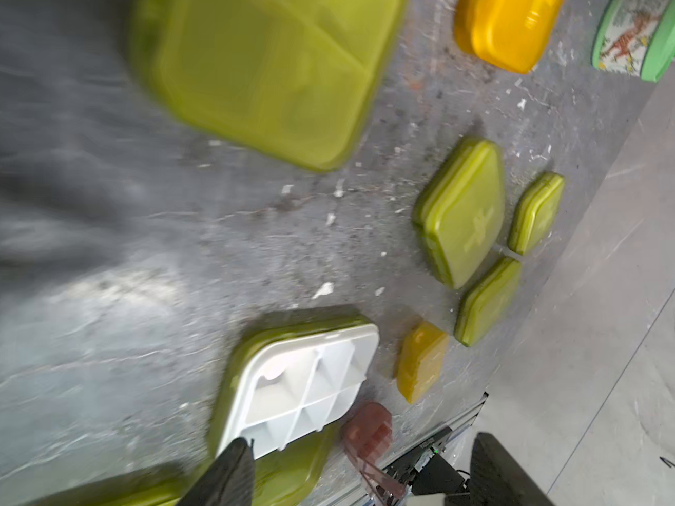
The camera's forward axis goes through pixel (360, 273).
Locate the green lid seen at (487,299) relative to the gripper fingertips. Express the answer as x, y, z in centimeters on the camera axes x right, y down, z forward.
(12.5, -1.7, 24.5)
